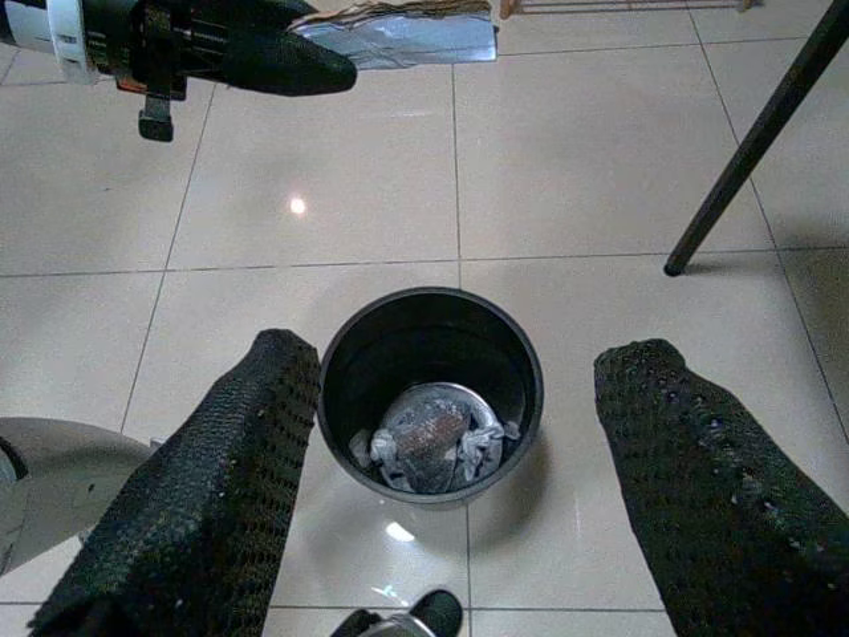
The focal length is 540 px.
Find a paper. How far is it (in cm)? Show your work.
Pixel: (429, 32)
Edges: (308, 39), (494, 30)
Apparent size = sqrt((494 - 308)^2 + (39 - 30)^2) = 186 px
Physical size: about 9.4 cm
Distance from the camera = focal length * physical size / apparent size = 540 * 9.4 / 186 = 27.3 cm
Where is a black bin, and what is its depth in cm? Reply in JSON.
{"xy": [472, 345], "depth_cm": 71.2}
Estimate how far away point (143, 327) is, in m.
0.928
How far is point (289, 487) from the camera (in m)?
0.081
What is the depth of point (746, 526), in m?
0.062
